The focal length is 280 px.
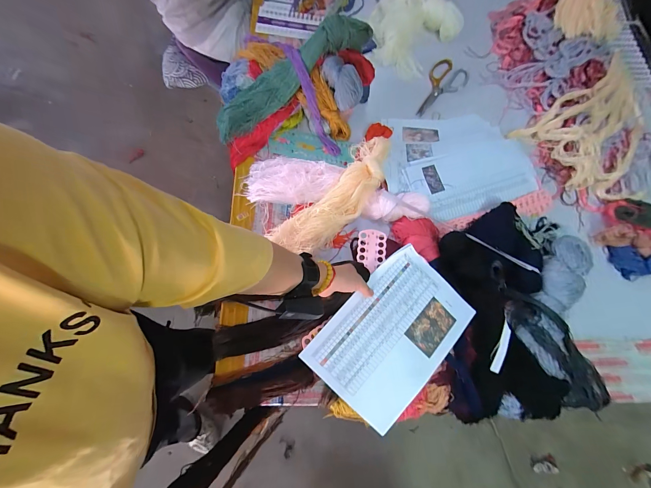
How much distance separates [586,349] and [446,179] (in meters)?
0.48

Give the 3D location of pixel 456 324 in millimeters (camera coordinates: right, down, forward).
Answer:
(258, 160, 544)

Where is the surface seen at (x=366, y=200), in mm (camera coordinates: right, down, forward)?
(94, -101, 636)

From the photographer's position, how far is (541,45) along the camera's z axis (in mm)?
768

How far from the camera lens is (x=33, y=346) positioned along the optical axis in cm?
14.9

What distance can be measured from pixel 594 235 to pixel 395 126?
0.55 metres

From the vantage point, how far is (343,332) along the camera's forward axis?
0.51 m

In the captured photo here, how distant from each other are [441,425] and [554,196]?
93.7 centimetres

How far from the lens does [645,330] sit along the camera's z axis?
60.7cm

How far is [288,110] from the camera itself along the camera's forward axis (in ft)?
2.21

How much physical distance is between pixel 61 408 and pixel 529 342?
0.71m

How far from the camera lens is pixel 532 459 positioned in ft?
3.52

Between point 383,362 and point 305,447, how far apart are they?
2.735ft

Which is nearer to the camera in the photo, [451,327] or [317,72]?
[451,327]

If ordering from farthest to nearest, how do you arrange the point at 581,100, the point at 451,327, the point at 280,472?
the point at 280,472 > the point at 581,100 > the point at 451,327

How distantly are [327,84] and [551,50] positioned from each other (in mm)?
655

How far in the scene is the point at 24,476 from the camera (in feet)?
0.47

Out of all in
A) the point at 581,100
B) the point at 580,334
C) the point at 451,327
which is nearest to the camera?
the point at 451,327

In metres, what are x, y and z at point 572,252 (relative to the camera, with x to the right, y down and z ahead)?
(0.529, 0.019, 0.593)

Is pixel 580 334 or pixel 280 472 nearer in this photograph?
pixel 580 334

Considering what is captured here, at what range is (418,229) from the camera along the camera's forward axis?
2.008ft

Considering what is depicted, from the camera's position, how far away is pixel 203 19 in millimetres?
852

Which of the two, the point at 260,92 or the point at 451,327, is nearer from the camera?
the point at 451,327
